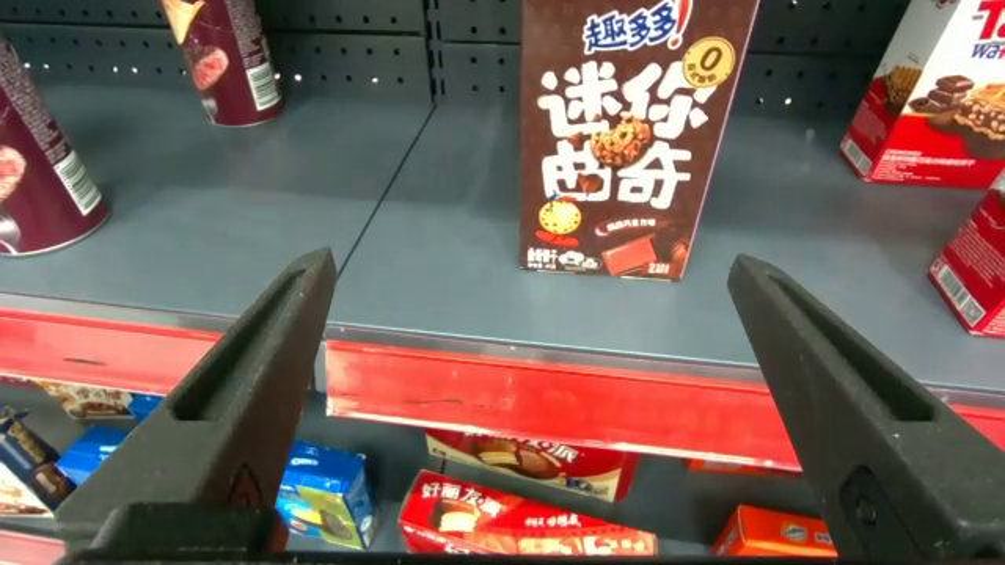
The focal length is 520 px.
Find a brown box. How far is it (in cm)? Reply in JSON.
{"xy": [638, 134], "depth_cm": 21.9}
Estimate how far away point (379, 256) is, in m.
0.294
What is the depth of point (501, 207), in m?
0.325
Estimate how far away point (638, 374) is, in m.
0.233
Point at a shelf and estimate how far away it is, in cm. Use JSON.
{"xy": [393, 236], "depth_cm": 30.8}
